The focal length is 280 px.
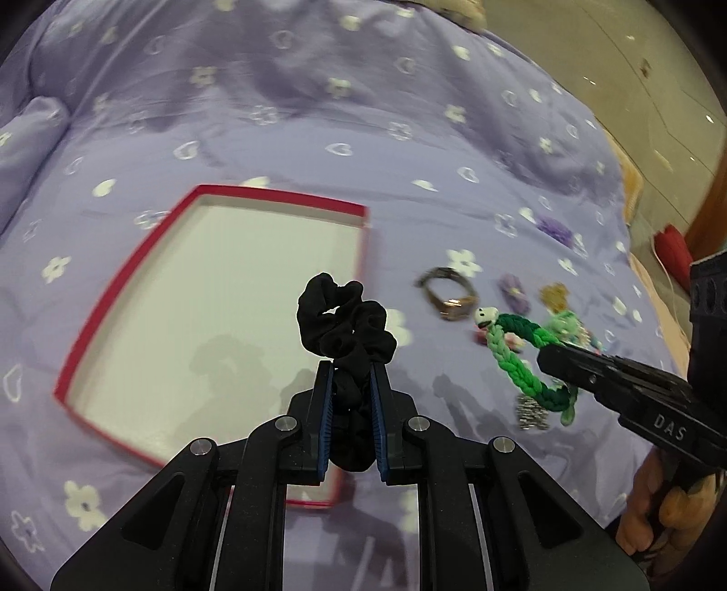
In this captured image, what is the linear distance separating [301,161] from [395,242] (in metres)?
0.19

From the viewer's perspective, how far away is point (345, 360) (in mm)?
117

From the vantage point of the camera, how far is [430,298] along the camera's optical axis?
0.859ft

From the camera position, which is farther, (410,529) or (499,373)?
(499,373)

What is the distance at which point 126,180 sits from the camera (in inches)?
11.08

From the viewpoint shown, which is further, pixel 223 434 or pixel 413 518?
pixel 223 434

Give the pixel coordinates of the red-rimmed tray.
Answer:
(75, 350)

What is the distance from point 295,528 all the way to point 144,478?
0.10m

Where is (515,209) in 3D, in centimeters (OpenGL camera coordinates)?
(31.7, 17.3, -45.4)

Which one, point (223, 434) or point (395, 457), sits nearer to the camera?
point (395, 457)

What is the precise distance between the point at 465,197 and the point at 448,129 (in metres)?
0.19

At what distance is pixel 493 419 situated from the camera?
0.19 m

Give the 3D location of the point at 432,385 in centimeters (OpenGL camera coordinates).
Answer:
(6.3, -6.6, -20.3)

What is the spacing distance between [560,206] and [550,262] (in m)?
0.31

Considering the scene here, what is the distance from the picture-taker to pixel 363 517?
0.420 feet

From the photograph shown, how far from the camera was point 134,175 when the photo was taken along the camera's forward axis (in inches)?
11.36

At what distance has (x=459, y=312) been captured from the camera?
0.25 m

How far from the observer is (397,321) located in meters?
0.24
